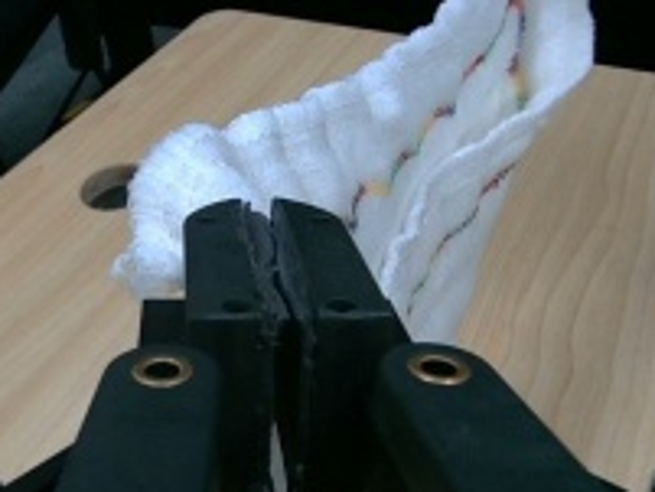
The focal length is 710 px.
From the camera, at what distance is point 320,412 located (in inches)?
3.35

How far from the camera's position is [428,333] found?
0.754ft

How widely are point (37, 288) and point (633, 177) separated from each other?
0.352 m

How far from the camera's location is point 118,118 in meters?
0.519

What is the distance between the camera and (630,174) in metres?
0.450

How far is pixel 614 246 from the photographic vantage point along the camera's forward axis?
1.328ft

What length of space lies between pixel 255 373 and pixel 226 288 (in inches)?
0.45

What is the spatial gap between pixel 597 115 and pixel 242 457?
1.524 ft

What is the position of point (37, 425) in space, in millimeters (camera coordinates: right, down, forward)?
(-138, 86, 318)

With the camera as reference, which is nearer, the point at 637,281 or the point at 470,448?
the point at 470,448

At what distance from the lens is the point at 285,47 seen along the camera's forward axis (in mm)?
588

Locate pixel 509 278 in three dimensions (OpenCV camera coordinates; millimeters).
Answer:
(92, 18, 387)

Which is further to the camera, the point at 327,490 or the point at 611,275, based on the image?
the point at 611,275

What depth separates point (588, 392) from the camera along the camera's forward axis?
0.334m

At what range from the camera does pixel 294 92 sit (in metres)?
0.533

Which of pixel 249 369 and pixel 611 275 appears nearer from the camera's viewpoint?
pixel 249 369

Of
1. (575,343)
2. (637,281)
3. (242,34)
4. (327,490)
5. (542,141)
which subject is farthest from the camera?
(242,34)

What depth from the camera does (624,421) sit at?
32.2 centimetres

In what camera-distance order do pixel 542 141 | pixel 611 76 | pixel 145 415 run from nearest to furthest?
pixel 145 415 < pixel 542 141 < pixel 611 76

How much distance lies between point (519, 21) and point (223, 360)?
21.9 centimetres

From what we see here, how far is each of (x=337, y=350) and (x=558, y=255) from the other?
0.339 m

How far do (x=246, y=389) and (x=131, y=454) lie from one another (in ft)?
0.079

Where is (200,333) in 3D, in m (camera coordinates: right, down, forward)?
(-0.015, 0.010, 0.080)
